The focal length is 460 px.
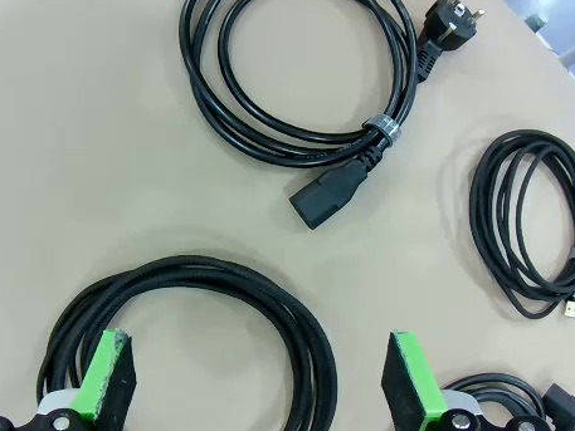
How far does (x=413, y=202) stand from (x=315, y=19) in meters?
0.138

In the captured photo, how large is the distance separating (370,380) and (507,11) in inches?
12.58

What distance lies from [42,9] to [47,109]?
7.2 centimetres

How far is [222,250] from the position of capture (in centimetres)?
25.2

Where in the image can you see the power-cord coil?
(297, 45)

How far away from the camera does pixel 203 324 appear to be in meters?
0.245

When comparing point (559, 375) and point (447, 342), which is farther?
point (559, 375)

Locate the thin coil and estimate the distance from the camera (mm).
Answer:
(535, 219), 315 mm

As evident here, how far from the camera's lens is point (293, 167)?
268 millimetres

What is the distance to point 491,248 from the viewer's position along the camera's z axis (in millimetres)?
289

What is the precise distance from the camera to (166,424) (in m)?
0.232

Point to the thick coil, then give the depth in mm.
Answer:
[190, 371], 240 mm

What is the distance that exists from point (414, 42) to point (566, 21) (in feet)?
6.282

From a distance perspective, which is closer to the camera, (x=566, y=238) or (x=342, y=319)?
(x=342, y=319)

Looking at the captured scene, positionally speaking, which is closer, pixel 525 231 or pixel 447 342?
pixel 447 342

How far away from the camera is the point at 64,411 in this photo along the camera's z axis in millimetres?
90

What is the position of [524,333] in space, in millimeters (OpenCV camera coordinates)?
(178, 87, 301)

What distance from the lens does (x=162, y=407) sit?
23.3cm

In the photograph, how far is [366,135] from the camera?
268 mm

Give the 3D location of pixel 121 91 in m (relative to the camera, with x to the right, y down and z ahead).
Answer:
(-0.096, -0.074, 0.247)
